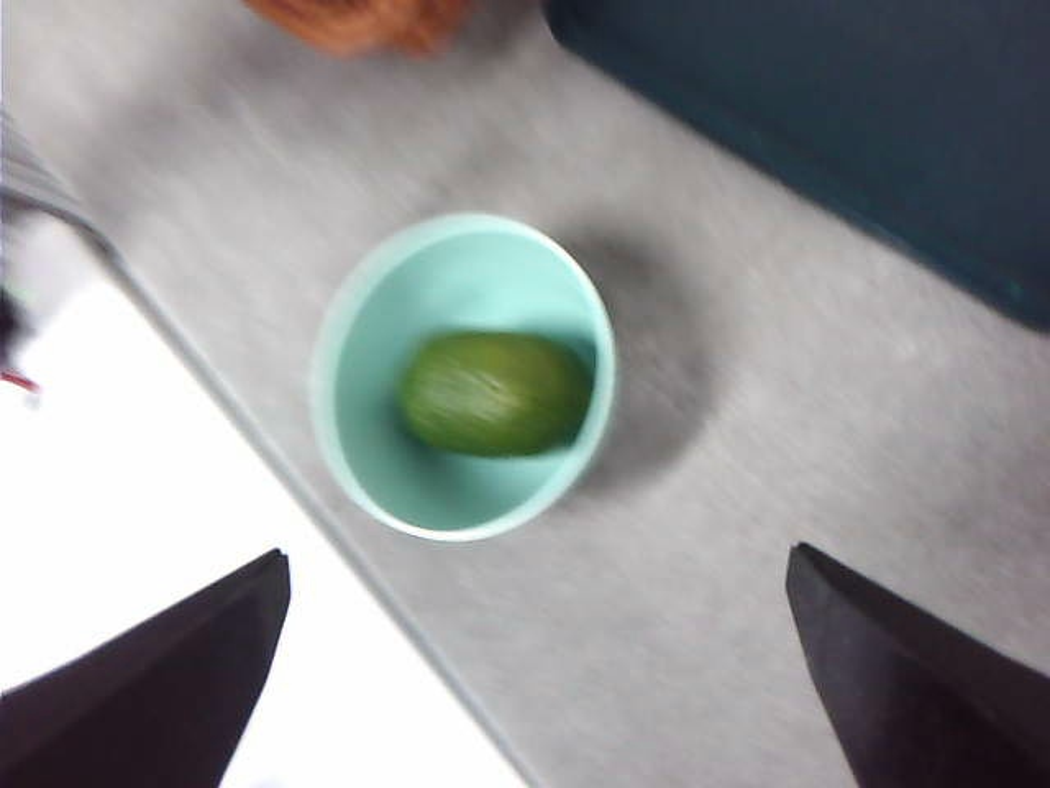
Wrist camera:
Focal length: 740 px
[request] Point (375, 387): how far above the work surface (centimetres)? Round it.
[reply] 4 cm
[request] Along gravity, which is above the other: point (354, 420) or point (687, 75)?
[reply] Point (354, 420)
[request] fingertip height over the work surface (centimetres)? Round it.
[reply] 17 cm
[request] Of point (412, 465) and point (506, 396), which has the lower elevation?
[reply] Point (412, 465)
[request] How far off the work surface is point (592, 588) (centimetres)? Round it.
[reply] 0 cm
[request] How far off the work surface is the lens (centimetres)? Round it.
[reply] 29 cm
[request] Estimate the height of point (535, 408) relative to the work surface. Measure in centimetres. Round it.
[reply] 5 cm
